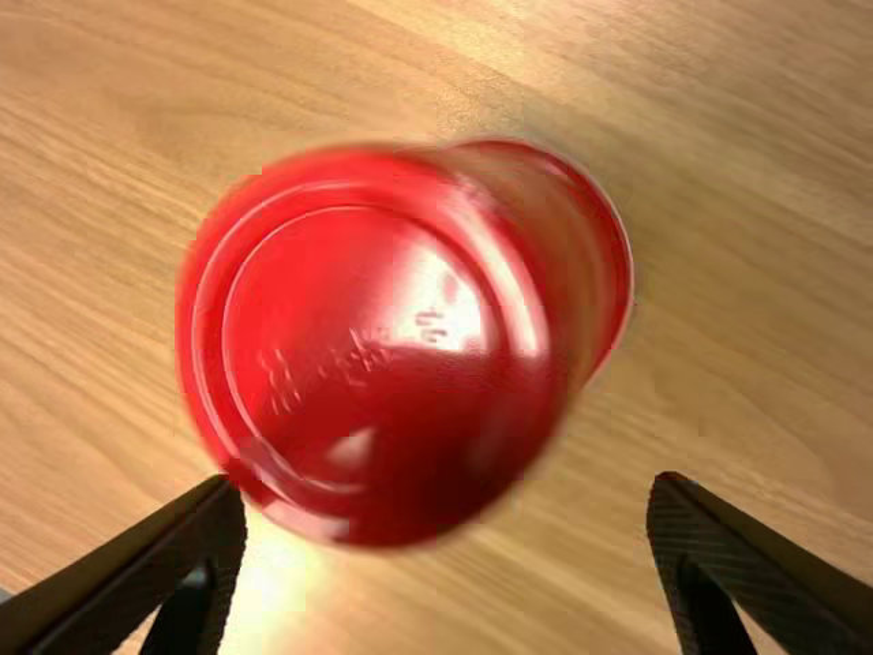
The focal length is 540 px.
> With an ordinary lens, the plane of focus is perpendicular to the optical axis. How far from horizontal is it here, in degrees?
20°
